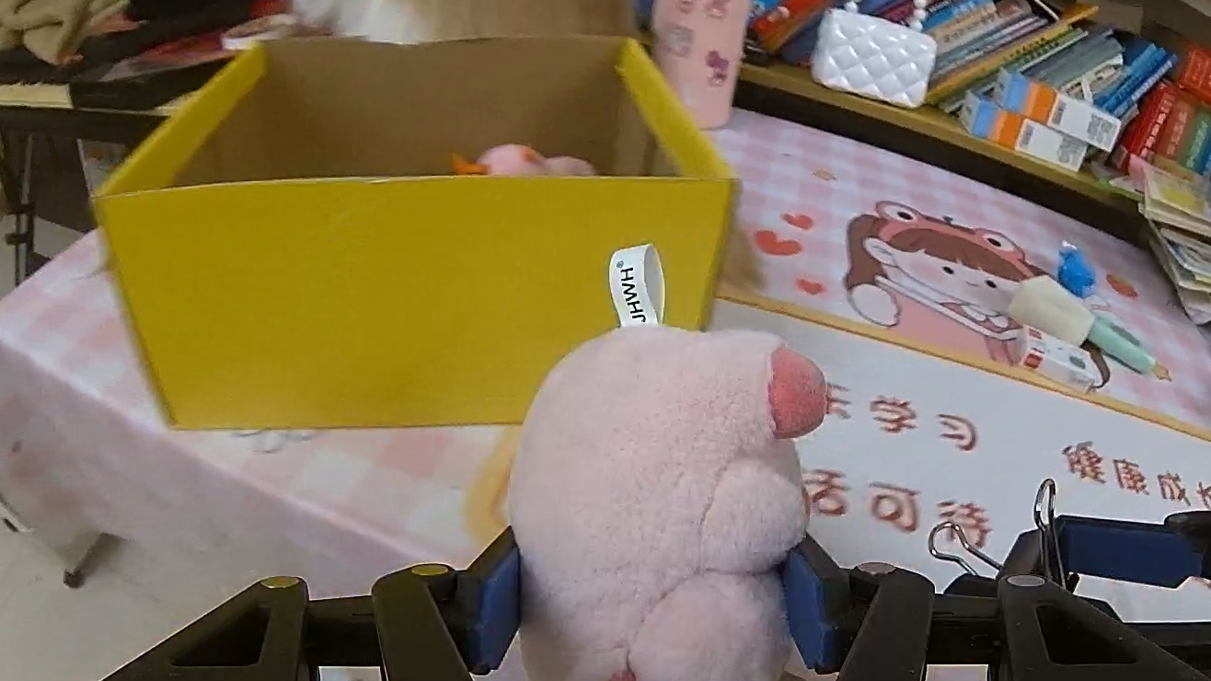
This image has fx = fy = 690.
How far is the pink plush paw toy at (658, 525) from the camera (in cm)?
13.4
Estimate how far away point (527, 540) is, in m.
0.128
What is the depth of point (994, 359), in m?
0.398
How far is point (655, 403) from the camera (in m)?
0.129
